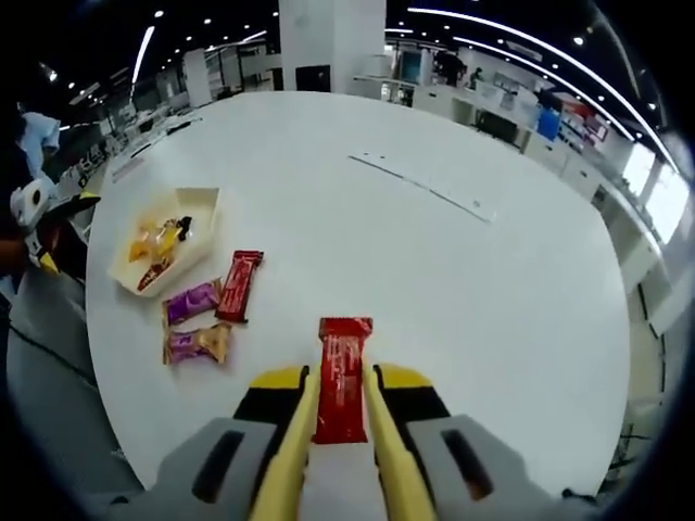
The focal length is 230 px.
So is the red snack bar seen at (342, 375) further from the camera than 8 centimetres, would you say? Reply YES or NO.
YES
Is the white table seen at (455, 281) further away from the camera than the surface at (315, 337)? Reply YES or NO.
YES
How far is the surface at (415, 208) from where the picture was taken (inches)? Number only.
12.3
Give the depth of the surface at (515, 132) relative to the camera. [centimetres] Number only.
193.9
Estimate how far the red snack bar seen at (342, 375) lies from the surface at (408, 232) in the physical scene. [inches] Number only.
8.2
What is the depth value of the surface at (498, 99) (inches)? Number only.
48.3
